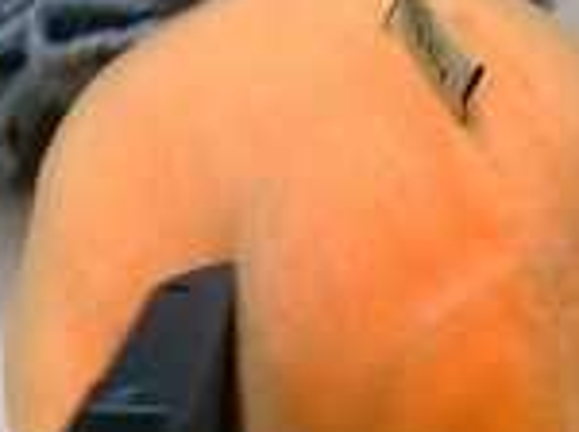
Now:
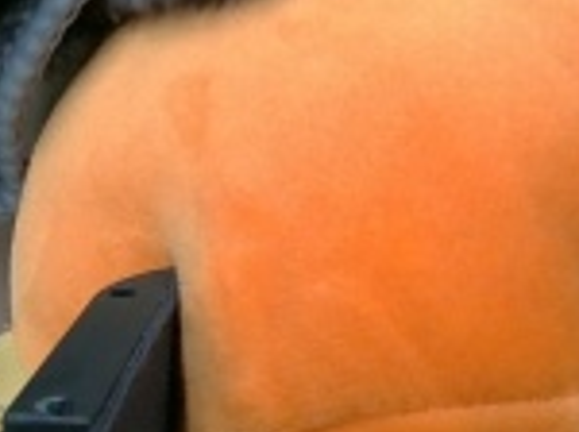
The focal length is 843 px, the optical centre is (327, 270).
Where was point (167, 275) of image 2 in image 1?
moved
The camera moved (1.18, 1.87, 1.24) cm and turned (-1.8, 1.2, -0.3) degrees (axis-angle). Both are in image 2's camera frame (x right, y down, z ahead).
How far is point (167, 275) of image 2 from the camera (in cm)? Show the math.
In image 1: it moved, so can't triangulate
Depth by eye ≈ 9.1 cm
